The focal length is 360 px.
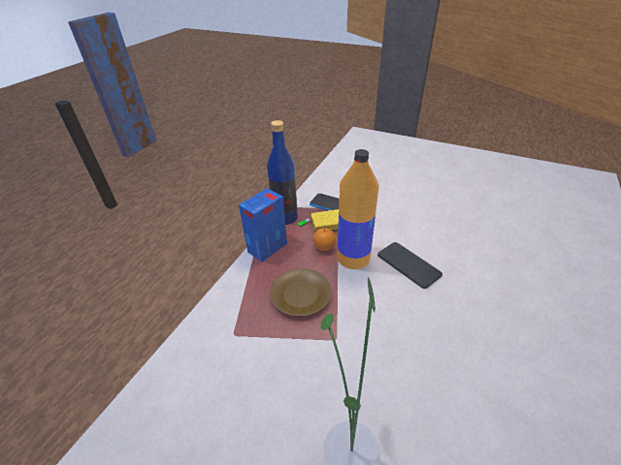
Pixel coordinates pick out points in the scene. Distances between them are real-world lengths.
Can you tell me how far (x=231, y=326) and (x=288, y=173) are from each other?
417 millimetres

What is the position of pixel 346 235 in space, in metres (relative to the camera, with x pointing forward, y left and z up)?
(0.867, -0.087, -0.008)

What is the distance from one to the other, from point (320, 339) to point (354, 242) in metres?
0.241

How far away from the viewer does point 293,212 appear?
3.472 feet

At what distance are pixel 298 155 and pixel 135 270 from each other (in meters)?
1.384

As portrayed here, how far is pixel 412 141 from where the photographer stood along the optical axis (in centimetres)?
144.9

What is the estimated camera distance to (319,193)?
117.9 cm

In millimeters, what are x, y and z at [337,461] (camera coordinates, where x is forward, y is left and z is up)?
(537, -40, -340)

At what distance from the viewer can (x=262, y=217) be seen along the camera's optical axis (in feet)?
2.881

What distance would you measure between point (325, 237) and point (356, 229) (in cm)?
12.7

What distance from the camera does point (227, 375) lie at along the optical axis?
723mm

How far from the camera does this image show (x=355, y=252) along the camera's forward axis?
0.891 metres

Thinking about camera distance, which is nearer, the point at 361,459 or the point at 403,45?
the point at 361,459

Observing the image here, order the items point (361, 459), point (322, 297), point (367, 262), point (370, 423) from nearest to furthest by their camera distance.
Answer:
point (361, 459) → point (370, 423) → point (322, 297) → point (367, 262)

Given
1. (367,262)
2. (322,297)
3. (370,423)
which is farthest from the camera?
(367,262)

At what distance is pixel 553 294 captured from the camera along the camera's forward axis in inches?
33.78

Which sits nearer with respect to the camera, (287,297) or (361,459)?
(361,459)

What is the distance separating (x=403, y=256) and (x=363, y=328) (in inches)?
9.88

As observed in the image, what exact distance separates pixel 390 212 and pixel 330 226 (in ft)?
0.684

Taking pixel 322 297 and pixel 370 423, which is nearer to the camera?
pixel 370 423

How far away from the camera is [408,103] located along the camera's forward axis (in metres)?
2.080

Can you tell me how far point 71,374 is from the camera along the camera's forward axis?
140.6cm

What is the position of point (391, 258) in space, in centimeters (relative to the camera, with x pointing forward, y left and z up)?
(94.9, -21.2, -6.7)
